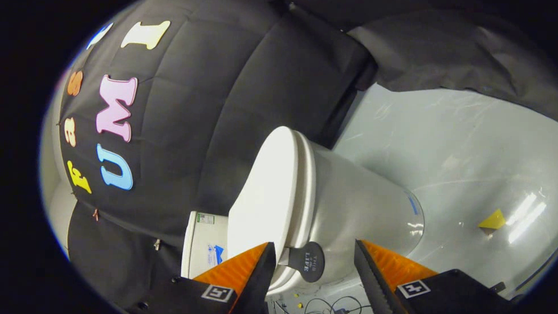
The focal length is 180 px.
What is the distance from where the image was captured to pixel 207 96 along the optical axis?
727 mm

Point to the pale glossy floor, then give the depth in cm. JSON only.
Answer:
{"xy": [457, 151], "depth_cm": 30.9}

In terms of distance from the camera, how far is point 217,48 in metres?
0.599

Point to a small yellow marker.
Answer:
[493,220]

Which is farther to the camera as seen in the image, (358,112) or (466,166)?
(358,112)

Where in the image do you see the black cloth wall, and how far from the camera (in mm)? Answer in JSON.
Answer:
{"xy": [218, 100], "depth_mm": 747}

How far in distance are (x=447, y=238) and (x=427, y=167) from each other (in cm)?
24.7

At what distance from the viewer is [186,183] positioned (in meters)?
0.976

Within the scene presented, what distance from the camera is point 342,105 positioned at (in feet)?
2.927

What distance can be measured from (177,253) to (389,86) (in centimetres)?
209.9

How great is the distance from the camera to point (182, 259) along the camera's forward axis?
440 millimetres

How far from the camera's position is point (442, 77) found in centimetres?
37.1

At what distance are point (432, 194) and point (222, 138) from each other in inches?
34.20

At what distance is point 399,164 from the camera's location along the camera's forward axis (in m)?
0.494

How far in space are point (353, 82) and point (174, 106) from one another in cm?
89.0

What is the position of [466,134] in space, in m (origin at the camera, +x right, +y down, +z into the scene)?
(0.493, -0.082, 0.290)

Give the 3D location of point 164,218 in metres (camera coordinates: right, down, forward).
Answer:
(-0.892, 0.493, 1.094)

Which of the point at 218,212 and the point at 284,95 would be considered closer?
the point at 284,95

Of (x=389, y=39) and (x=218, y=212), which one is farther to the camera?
(x=218, y=212)

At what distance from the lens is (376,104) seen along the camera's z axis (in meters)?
0.695
